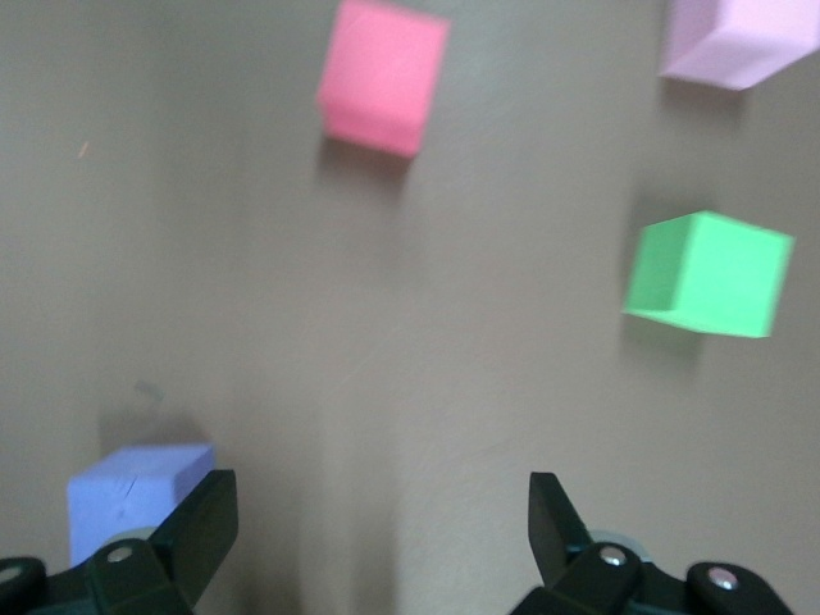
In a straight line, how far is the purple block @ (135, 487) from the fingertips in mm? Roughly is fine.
Around 179 millimeters

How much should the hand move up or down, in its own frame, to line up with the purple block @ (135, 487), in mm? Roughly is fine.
42 millimeters down

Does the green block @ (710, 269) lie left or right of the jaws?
Right

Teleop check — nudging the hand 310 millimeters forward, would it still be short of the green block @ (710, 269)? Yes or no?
No

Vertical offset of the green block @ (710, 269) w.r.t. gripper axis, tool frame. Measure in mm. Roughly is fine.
76 millimeters up

